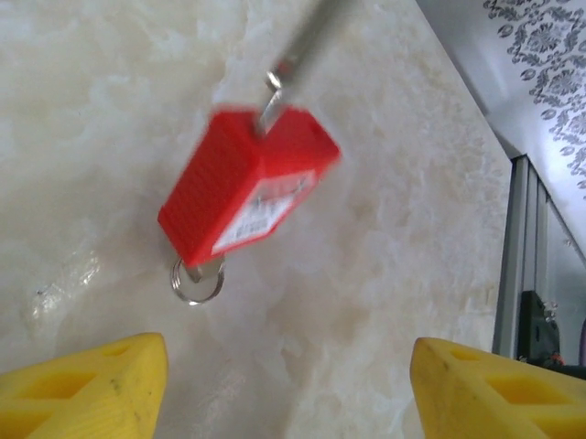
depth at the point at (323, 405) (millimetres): 166
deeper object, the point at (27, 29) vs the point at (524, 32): point at (524, 32)
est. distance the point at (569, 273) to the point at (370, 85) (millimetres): 417
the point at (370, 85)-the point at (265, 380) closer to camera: point at (265, 380)
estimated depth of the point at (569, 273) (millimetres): 477
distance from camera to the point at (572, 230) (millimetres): 528
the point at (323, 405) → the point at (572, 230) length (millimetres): 550
